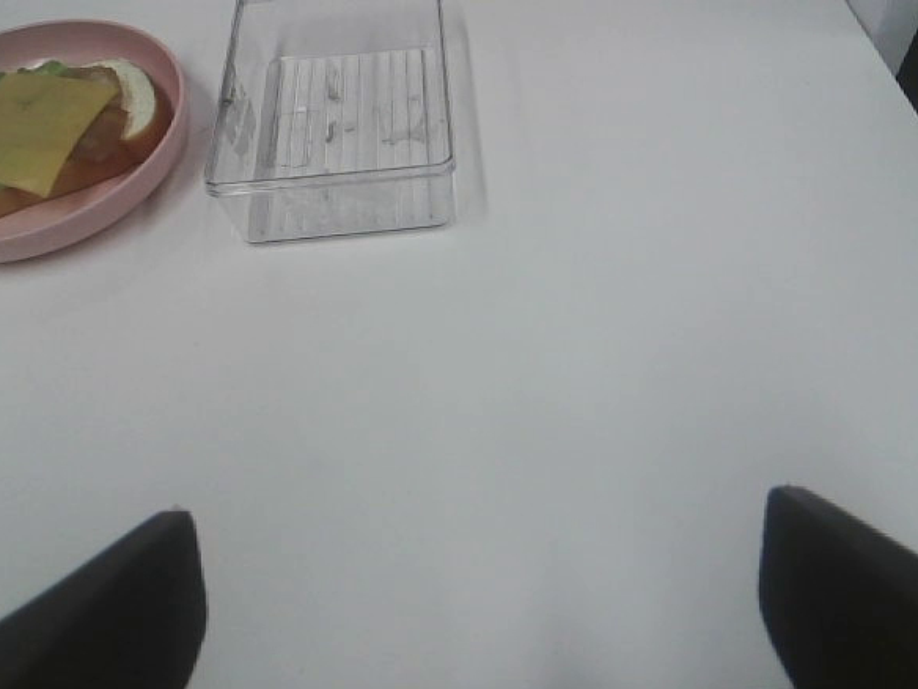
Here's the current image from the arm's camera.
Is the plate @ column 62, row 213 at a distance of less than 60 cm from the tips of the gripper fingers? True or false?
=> true
